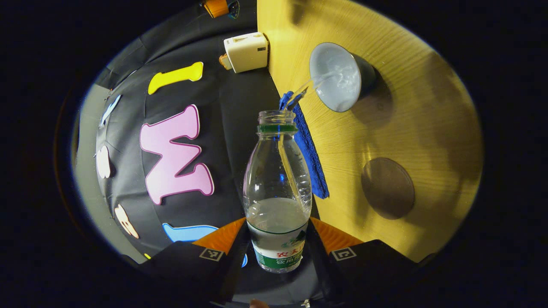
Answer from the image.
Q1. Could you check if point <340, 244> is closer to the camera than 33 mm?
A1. No.

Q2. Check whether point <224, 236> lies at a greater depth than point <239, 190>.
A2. No.

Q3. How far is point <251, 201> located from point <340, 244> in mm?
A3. 80 mm.

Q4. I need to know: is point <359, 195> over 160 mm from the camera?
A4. Yes.

